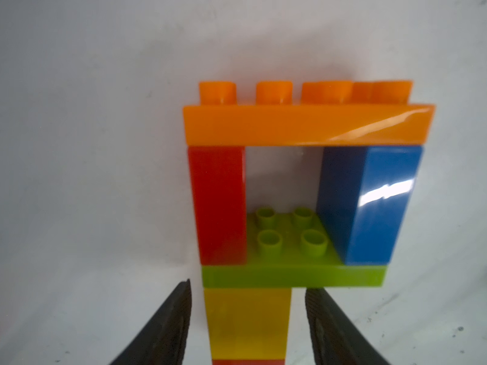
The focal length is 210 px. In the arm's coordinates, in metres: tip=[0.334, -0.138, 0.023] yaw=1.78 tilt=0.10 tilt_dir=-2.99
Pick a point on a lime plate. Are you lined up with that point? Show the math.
Lime plate: at (292, 276)
Spot straight below the gripper: (249, 293)
Gap right in the picture ≈ 0.014 m
Gap up in the picture ≈ 0.028 m
Picture right, in the arm's axes = (cos(yaw), sin(yaw)) = (cos(1.78), sin(1.78)) = (-0.208, 0.978)
Picture up, in the arm's axes = (-sin(yaw), cos(yaw)) = (-0.978, -0.208)
Move = gap right * picture right + gap up * picture up = 0.014 * (-0.208, 0.978) + 0.028 * (-0.978, -0.208) = (-0.030, 0.008) m
Target = tip + move = (0.334, -0.138) + (-0.030, 0.008) = (0.304, -0.130) m
Distance to move = sqrt((-0.030)^2 + 0.008^2) = 0.031 m
Lined up (within 0.02 m)? 0.031 >= 0.02, so no
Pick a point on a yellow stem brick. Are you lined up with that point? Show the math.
Yellow stem brick: at (246, 318)
Spot straight below the gripper: (249, 293)
Gap right in the picture ≈ -0.002 m
Gap up in the picture ≈ 0.006 m, after correcting for the viewing angle (in raw pixels, the point is below the landing spot)
Picture right, in the arm's axes = (cos(yaw), sin(yaw)) = (cos(1.78), sin(1.78)) = (-0.208, 0.978)
Picture up, in the arm's axes = (-sin(yaw), cos(yaw)) = (-0.978, -0.208)
Move = gap right * picture right + gap up * picture up = -0.002 * (-0.208, 0.978) + 0.006 * (-0.978, -0.208) = (-0.005, -0.003) m
Target = tip + move = (0.334, -0.138) + (-0.005, -0.003) = (0.329, -0.141) m
Distance to move = sqrt((-0.005)^2 + (-0.003)^2) = 0.006 m
Lined up (within 0.02 m)? 0.006 < 0.02, so yes
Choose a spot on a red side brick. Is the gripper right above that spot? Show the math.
Red side brick: at (218, 205)
Spot straight below the gripper: (249, 293)
Gap right in the picture ≈ -0.009 m
Gap up in the picture ≈ 0.053 m
Picture right, in the arm's axes = (cos(yaw), sin(yaw)) = (cos(1.78), sin(1.78)) = (-0.208, 0.978)
Picture up, in the arm's axes = (-sin(yaw), cos(yaw)) = (-0.978, -0.208)
Move = gap right * picture right + gap up * picture up = -0.009 * (-0.208, 0.978) + 0.053 * (-0.978, -0.208) = (-0.050, -0.020) m
Target = tip + move = (0.334, -0.138) + (-0.050, -0.020) = (0.284, -0.158) m
Distance to move = sqrt((-0.050)^2 + (-0.020)^2) = 0.054 m
Lined up (within 0.02 m)? 0.054 >= 0.02, so no
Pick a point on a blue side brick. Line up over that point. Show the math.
Blue side brick: at (377, 205)
Spot straight below the gripper: (249, 293)
Gap right in the picture ≈ 0.038 m
Gap up in the picture ≈ 0.052 m
Picture right, in the arm's axes = (cos(yaw), sin(yaw)) = (cos(1.78), sin(1.78)) = (-0.208, 0.978)
Picture up, in the arm's axes = (-sin(yaw), cos(yaw)) = (-0.978, -0.208)
Move = gap right * picture right + gap up * picture up = 0.038 * (-0.208, 0.978) + 0.052 * (-0.978, -0.208) = (-0.059, 0.026) m
Target = tip + move = (0.334, -0.138) + (-0.059, 0.026) = (0.275, -0.112) m
Distance to move = sqrt((-0.059)^2 + 0.026^2) = 0.064 m
Already lined up (within 0.02 m)? 0.064 >= 0.02, so no
